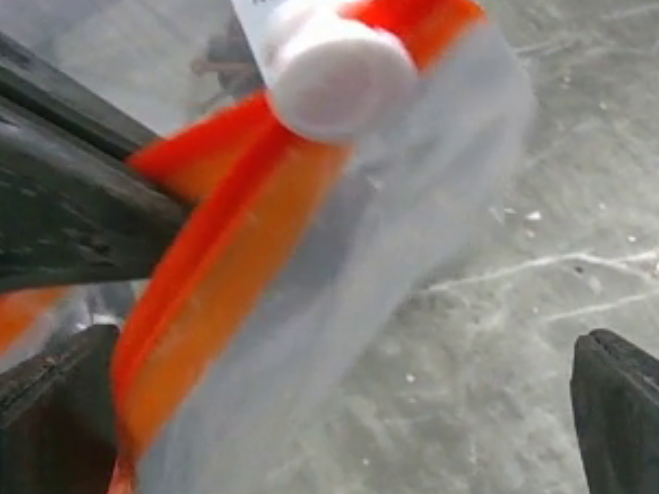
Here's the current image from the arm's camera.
> Seen from the camera, which is farther off, point column 125, row 136 or point column 453, row 379?
point column 453, row 379
> Report the depth value at point column 305, row 475. I need it in inches. Digits only.
16.0
> Range to point column 151, row 214 in inches? Digits only.
5.0
> distance from camera to point column 575, row 484 in inches? Digits only.
14.3
> Checking: how far is point column 5, row 286 from my camera right now in inches? Digits only.
5.4
> Guess how far point column 59, row 94 is from the lens. I need it in inches. Digits only.
4.9
